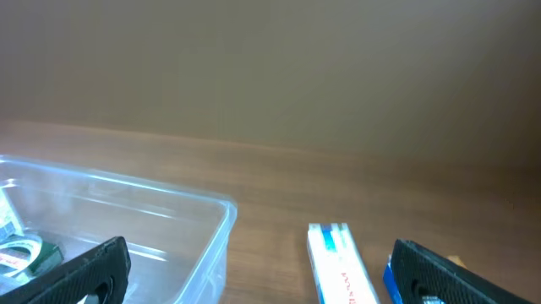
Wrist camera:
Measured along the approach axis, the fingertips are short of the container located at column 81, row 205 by 8.0 in.
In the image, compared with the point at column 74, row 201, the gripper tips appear lower.
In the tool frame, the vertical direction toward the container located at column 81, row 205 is down.
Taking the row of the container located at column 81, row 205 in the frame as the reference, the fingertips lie below it.
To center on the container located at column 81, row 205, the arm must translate left.
